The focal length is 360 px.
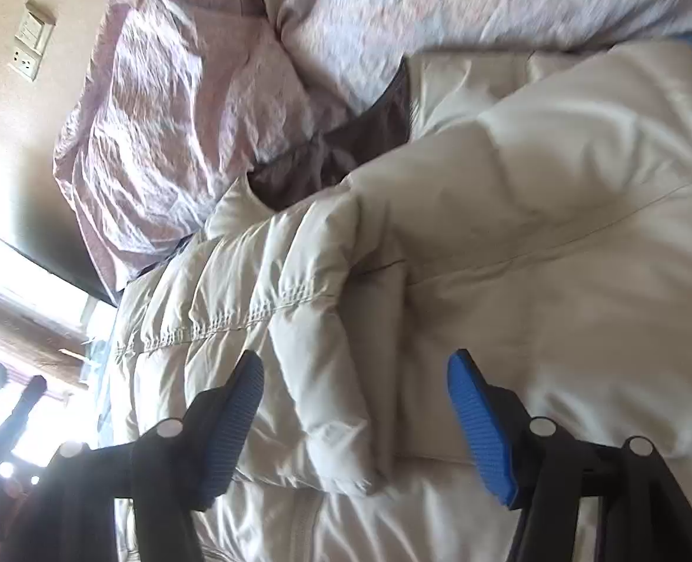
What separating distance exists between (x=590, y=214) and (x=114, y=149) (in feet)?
1.760

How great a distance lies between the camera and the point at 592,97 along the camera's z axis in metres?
0.124

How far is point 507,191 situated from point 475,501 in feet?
0.455

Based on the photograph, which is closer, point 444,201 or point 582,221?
point 582,221

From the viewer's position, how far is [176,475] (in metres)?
0.065

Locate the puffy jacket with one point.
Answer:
(564, 267)

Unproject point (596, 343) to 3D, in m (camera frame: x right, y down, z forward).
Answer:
(0.093, 0.024, 0.110)

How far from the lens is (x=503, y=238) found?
0.157 meters

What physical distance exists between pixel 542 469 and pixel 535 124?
0.155 metres

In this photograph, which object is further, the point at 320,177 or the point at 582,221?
the point at 320,177

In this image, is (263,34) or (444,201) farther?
(263,34)

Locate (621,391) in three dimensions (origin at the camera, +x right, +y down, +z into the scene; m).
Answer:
(0.094, 0.039, 0.093)

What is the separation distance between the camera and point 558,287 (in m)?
0.134

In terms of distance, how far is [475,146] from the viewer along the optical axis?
0.176 metres

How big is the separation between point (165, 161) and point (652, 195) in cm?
44.0

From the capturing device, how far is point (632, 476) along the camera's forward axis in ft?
0.171

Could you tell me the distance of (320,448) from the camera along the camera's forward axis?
5.81 inches

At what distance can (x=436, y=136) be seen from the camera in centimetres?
20.0
